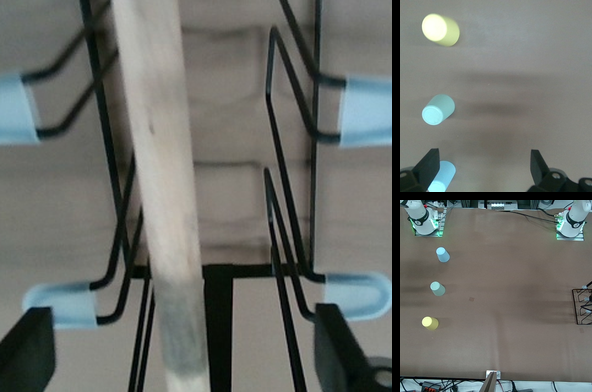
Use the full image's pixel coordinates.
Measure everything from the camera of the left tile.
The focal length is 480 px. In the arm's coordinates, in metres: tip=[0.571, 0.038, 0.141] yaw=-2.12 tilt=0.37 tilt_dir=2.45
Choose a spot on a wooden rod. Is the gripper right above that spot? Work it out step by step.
Wooden rod: at (155, 145)
Spot straight below the gripper: (186, 316)
Error right in the image ≈ -0.001 m
Error up in the image ≈ 0.078 m
Image right, in the arm's axes = (cos(yaw), sin(yaw)) = (cos(-2.12), sin(-2.12)) = (-0.522, -0.853)
Image up, in the arm's axes = (-sin(yaw), cos(yaw)) = (0.853, -0.522)
Move = error right * image right + error up * image up = -0.001 * (-0.522, -0.853) + 0.078 * (0.853, -0.522) = (0.067, -0.040) m
Target = tip + move = (0.571, 0.038) + (0.067, -0.040) = (0.638, -0.002) m
Length of the move = sqrt(0.067^2 + (-0.040)^2) = 0.078 m
Lined up (within 0.02 m)? 0.078 >= 0.02, so no
